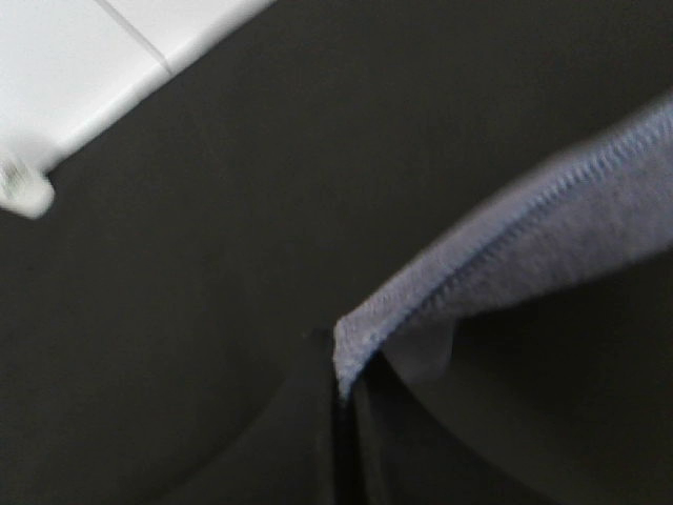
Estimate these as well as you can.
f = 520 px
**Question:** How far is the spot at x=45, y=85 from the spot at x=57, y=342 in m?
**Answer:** 0.409 metres

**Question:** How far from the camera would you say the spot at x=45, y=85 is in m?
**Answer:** 0.699 metres

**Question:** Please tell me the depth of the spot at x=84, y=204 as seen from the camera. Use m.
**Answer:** 0.549 metres

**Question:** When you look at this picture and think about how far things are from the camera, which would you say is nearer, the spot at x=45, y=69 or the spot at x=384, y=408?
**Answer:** The spot at x=384, y=408

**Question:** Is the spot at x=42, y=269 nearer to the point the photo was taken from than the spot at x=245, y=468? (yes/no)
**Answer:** No

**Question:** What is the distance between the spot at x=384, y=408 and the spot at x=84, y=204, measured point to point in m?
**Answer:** 0.542 metres

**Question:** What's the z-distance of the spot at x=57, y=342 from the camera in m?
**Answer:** 0.449 metres

